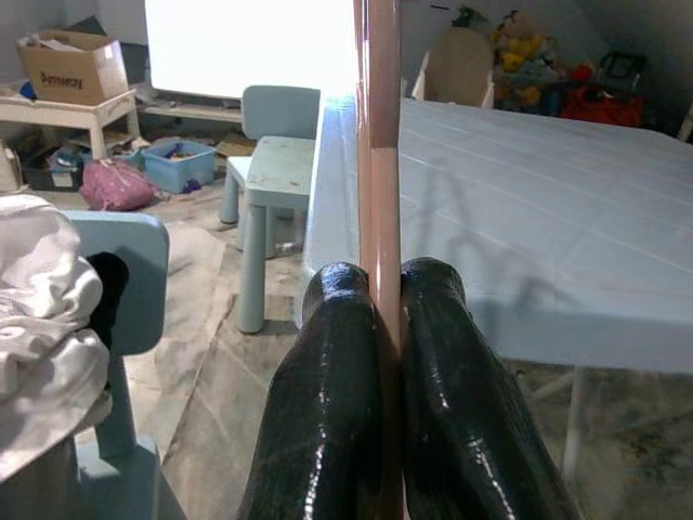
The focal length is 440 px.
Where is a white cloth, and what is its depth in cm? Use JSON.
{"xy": [54, 362], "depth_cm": 33.6}
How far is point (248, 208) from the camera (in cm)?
112.1
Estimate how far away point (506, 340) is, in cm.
26.5
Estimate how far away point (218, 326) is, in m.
1.325
